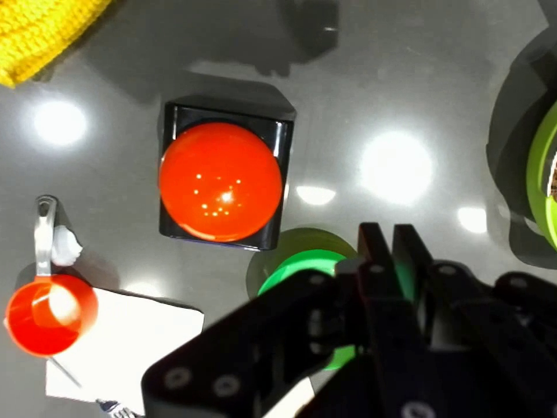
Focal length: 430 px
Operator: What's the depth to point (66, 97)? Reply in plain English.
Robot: I'd say 39.8 centimeters.
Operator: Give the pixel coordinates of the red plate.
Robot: I can't find the red plate in this picture.
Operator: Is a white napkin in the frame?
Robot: Yes.
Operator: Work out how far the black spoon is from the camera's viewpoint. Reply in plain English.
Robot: I don't see the black spoon anywhere in the frame.
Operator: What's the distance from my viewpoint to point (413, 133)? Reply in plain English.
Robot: Approximately 37.6 centimeters.
